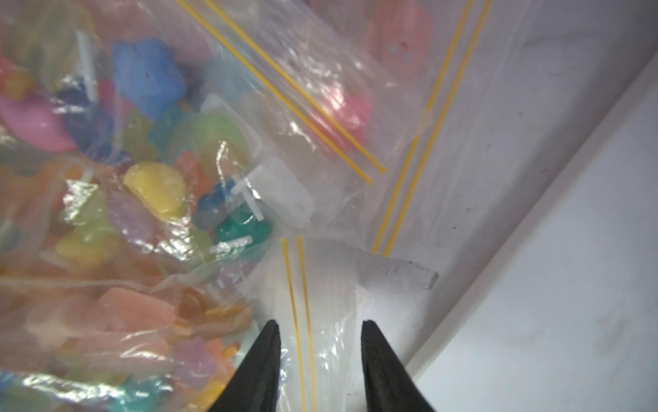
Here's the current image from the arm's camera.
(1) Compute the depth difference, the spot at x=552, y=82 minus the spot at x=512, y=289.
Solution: -21 millimetres
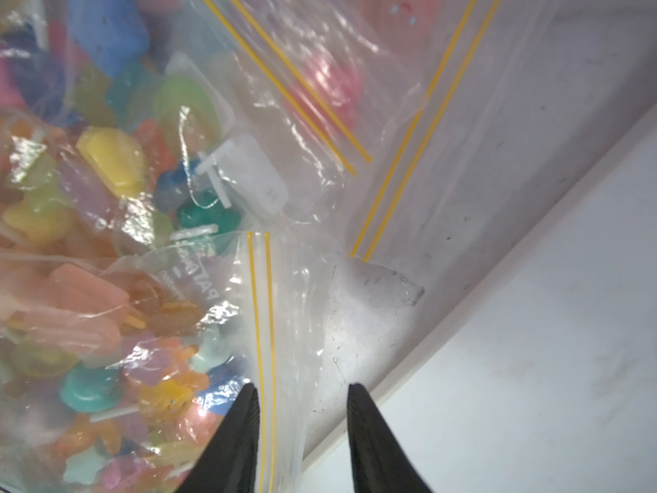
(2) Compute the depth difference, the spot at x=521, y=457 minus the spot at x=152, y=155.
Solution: 59 millimetres
